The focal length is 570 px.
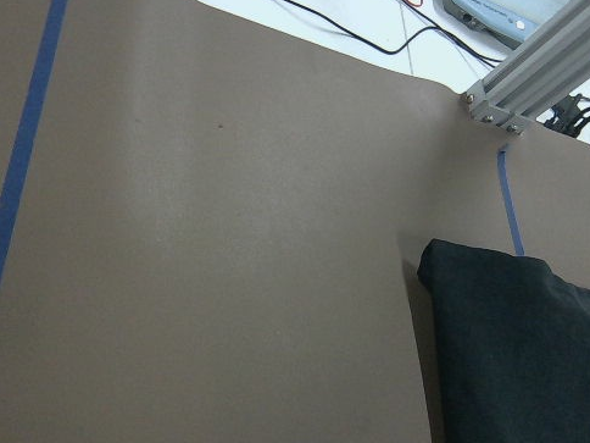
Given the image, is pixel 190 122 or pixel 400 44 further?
pixel 400 44

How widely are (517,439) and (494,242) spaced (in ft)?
0.540

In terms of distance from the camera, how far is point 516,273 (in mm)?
438

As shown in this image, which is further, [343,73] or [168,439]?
[343,73]

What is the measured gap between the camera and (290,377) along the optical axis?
34.4 cm

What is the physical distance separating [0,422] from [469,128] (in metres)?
0.449

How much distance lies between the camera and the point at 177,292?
33.5 centimetres

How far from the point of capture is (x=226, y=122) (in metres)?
0.409

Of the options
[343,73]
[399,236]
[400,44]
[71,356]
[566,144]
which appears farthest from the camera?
[400,44]

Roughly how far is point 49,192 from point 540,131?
1.595ft

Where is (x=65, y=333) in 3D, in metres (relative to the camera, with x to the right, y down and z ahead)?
(-0.120, 0.059, 0.296)

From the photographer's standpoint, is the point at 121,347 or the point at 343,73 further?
the point at 343,73

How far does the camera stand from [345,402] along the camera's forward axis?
35.4 cm

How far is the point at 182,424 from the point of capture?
304mm

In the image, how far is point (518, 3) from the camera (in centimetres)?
88.6

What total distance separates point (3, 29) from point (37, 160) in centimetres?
9.7

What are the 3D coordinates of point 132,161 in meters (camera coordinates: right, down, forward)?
(-0.103, -0.038, 0.359)

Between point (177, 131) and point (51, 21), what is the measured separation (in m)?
0.110

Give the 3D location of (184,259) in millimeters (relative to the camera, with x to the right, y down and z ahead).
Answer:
(-68, 23, 347)

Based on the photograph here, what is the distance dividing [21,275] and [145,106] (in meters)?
0.142

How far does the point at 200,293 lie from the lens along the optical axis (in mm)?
341

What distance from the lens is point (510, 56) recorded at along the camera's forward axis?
1.660 ft

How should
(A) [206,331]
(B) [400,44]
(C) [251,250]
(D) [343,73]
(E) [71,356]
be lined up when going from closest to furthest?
(E) [71,356], (A) [206,331], (C) [251,250], (D) [343,73], (B) [400,44]
